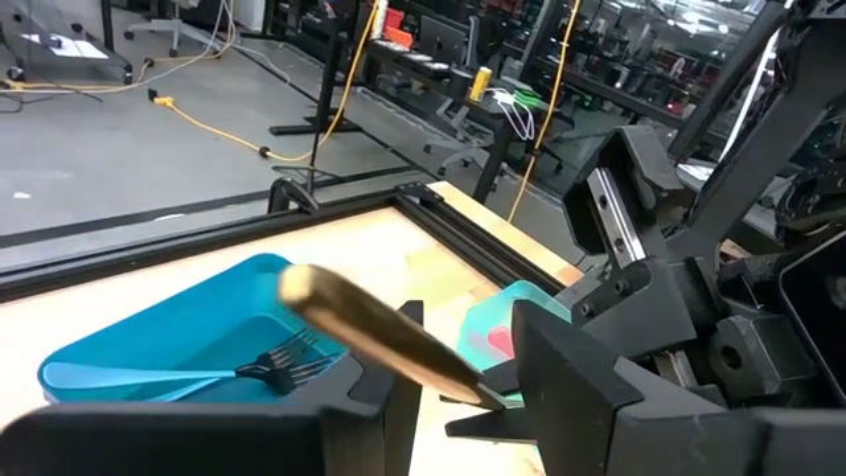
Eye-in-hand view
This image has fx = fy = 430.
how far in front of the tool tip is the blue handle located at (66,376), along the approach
The blue handle located at (66,376): 10.6cm.
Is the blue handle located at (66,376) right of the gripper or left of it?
Left, judging by the image.
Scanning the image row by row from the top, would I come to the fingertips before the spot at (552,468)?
Yes.
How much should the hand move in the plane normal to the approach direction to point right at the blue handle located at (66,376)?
Shift 21.8cm to the left and 10.0cm down.
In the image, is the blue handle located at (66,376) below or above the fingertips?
The blue handle located at (66,376) appears below the fingertips in the image.
